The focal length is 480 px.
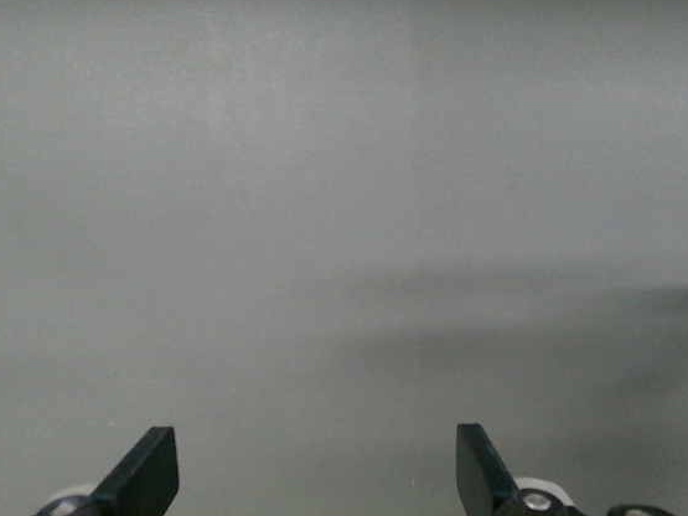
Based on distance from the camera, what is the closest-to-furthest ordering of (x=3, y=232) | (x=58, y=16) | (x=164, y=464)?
(x=164, y=464) < (x=58, y=16) < (x=3, y=232)

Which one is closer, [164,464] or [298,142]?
[164,464]

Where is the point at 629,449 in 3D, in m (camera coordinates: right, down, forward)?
(0.364, 0.245, 0.597)

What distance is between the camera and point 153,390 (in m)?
0.577

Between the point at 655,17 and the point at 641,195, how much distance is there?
0.183m

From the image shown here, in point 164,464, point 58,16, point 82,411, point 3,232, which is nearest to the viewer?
point 164,464

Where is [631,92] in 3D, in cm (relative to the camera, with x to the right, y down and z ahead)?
(30.9, -17.8, 51.6)

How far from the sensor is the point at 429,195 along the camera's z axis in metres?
0.535

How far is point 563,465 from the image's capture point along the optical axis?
23.64 inches

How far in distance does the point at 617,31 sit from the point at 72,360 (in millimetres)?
711

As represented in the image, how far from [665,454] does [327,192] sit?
542 millimetres

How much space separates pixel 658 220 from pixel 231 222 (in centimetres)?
48.5

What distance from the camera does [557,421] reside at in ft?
1.932

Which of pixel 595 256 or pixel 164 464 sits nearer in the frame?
pixel 164 464

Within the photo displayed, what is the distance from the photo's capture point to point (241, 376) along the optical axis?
574mm

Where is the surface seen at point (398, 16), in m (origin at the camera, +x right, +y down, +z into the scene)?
(0.056, -0.248, 0.500)

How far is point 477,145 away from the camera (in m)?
0.525

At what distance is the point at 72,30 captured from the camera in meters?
0.500

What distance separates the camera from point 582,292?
55.8 cm

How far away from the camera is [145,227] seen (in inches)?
21.24

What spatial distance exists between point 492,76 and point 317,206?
0.760 ft

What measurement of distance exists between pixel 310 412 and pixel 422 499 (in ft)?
0.622

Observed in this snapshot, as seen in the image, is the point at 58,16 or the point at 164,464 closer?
the point at 164,464
